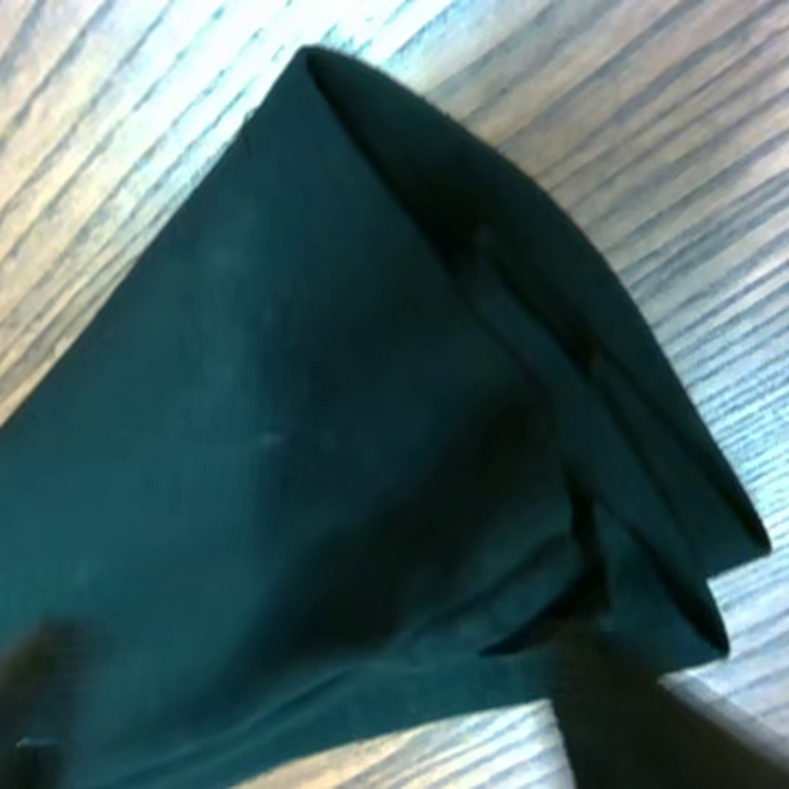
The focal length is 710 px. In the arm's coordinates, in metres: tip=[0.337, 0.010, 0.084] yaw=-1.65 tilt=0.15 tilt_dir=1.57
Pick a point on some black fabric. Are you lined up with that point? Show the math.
Black fabric: at (356, 463)
Going straight down, the gripper lands at: (371, 380)
Gap right in the picture ≈ -0.004 m
Gap up in the picture ≈ -0.023 m
Picture right, in the arm's axes = (cos(yaw), sin(yaw)) = (cos(-1.65), sin(-1.65)) = (-0.079, -0.997)
Picture up, in the arm's axes = (-sin(yaw), cos(yaw)) = (0.997, -0.079)
Move = gap right * picture right + gap up * picture up = -0.004 * (-0.079, -0.997) + (-0.023) * (0.997, -0.079) = (-0.023, 0.006) m
Target = tip + move = (0.337, 0.010) + (-0.023, 0.006) = (0.314, 0.016) m
Distance to move = sqrt((-0.023)^2 + 0.006^2) = 0.024 m
Lined up (within 0.02 m)? 0.024 >= 0.02, so no
